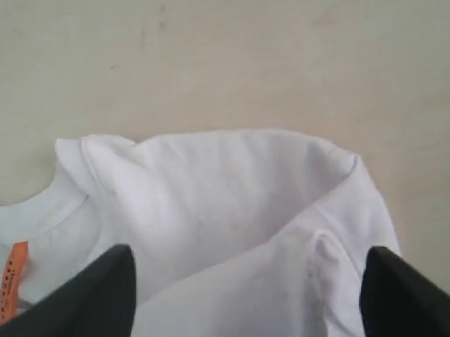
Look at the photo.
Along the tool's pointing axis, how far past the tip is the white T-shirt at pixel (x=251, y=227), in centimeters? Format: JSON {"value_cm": 5.8}
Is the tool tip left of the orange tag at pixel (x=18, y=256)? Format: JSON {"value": false}
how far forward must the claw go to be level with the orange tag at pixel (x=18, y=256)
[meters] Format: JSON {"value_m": 0.141}
